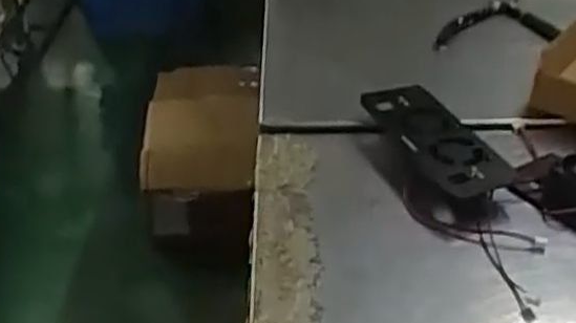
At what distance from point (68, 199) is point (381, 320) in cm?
153.0

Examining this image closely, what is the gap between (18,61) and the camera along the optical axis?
2.50 metres

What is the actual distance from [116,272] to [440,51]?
123.6 centimetres

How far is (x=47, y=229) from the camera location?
1860mm

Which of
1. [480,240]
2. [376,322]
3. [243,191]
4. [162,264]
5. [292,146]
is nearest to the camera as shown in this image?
[376,322]

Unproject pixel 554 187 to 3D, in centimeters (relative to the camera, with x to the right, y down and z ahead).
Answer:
(17.5, 1.7, 49.0)

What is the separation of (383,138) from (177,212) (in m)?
1.16

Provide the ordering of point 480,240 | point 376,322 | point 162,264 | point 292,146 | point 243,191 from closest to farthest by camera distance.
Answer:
point 376,322
point 480,240
point 292,146
point 243,191
point 162,264

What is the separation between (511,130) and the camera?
0.58m

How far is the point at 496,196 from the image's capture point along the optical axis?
0.49 meters

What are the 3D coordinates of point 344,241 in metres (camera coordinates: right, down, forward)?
(0.035, 0.049, 0.465)

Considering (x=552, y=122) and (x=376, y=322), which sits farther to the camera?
(x=552, y=122)

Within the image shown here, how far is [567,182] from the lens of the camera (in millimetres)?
486

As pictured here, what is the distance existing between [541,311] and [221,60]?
5.949ft

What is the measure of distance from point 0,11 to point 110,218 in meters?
0.95

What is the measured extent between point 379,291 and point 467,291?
50 millimetres

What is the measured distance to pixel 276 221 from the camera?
0.49 meters

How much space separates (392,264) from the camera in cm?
44.7

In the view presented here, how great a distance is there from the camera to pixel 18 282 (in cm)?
188.1

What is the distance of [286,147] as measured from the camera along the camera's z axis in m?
0.57

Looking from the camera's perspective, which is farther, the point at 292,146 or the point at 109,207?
the point at 109,207

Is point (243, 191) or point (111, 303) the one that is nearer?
point (243, 191)

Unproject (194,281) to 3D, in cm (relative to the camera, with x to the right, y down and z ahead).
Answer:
(-20.5, 26.6, 168.6)
